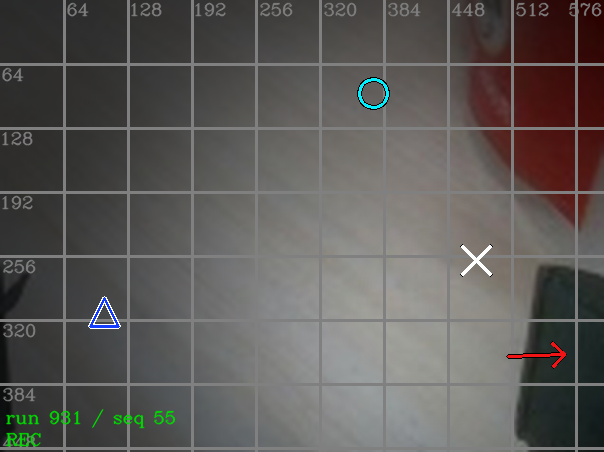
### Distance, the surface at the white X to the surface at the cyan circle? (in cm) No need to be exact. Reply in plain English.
Straight-line distance, the surface at the white X to the surface at the cyan circle: 5 centimeters.

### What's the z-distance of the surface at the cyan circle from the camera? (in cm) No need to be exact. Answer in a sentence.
Along the camera's viewing axis, the surface at the cyan circle is 20 centimeters out.

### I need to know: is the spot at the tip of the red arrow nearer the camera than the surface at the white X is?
yes

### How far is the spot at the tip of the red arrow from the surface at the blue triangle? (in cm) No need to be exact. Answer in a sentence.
The actual distance between the spot at the tip of the red arrow and the surface at the blue triangle is close to 9 centimeters.

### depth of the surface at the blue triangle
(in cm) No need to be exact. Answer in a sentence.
The surface at the blue triangle lies at roughly 16 centimeters from the camera.

